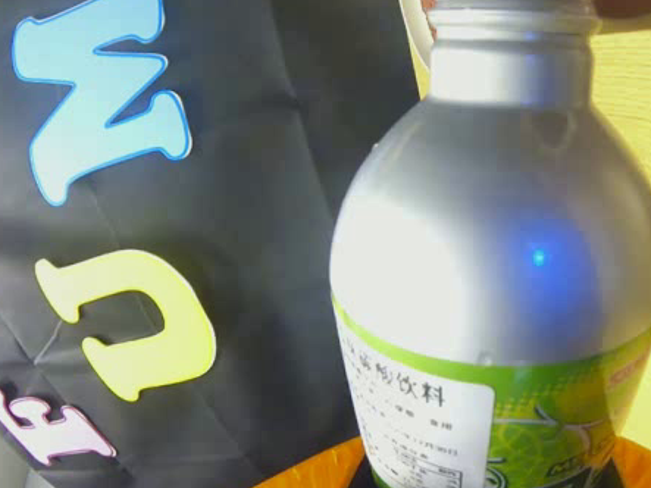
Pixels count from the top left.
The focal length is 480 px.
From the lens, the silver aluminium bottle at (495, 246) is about 6.4 cm away.
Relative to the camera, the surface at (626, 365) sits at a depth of 7.0 cm.
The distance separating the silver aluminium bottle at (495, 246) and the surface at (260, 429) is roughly 95.1 cm.
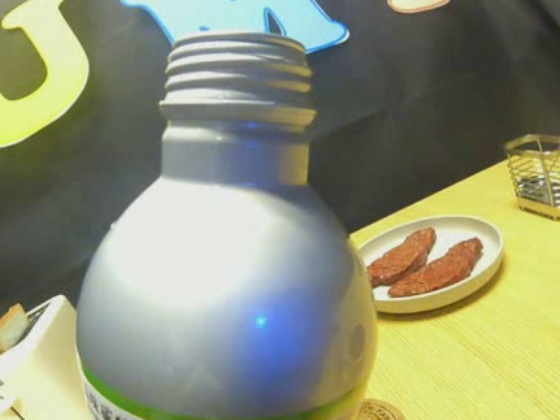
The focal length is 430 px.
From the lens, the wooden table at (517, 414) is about 25.1 cm away.
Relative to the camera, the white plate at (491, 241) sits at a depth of 48.9 cm.
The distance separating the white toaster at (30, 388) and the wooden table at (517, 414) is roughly 44.0 cm.
